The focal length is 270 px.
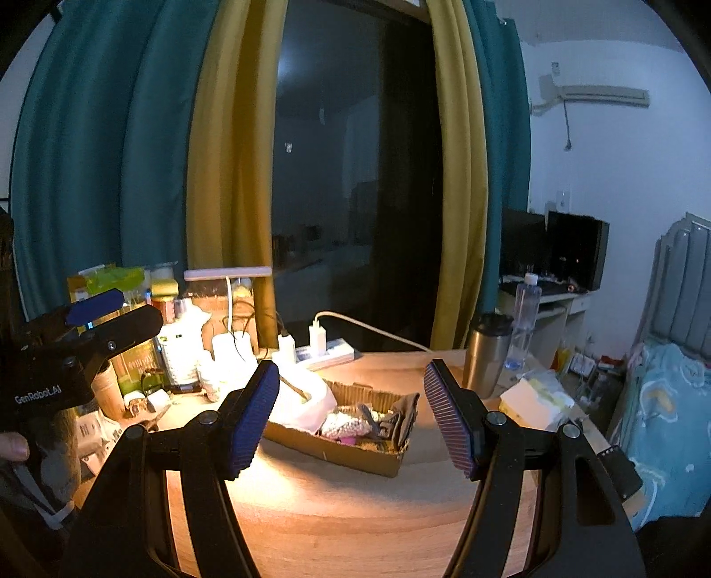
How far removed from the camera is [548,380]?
446mm

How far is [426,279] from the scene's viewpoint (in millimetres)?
1158

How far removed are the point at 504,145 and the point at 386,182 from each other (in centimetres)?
72.1

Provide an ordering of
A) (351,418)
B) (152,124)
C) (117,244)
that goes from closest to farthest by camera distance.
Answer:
(351,418)
(152,124)
(117,244)

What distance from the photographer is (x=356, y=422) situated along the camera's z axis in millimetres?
371

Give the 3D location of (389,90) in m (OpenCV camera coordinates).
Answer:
(0.176, -0.920, 1.006)

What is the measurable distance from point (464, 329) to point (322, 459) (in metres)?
0.926

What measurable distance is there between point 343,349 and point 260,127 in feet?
1.955

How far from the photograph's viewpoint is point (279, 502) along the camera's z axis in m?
0.284

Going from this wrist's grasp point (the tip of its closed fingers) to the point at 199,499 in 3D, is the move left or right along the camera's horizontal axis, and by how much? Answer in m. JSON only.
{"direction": "left", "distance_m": 0.037}

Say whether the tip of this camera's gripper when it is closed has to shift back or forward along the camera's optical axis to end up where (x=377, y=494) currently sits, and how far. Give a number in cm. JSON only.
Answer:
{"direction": "forward", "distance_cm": 17.6}

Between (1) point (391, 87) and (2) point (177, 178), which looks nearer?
(2) point (177, 178)

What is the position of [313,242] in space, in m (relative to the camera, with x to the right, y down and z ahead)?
(-0.144, -0.185, 1.023)

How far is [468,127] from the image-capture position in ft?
2.772

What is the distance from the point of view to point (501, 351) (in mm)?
445

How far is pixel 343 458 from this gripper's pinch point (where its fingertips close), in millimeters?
295

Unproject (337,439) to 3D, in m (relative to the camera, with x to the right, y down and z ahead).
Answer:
(-0.022, 0.225, 0.374)

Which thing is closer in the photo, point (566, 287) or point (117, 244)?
point (117, 244)

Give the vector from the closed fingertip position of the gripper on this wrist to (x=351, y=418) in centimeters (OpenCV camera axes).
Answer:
(-0.2, 15.3, 25.0)

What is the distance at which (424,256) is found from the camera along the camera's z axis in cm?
114.4

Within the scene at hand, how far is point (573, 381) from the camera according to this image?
4.750 feet

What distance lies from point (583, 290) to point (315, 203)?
62.82 inches

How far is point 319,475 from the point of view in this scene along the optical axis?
0.339m

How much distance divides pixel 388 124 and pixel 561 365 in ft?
6.256

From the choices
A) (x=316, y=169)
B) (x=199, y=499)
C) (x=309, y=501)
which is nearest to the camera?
(x=199, y=499)

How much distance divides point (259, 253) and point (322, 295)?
0.431 metres
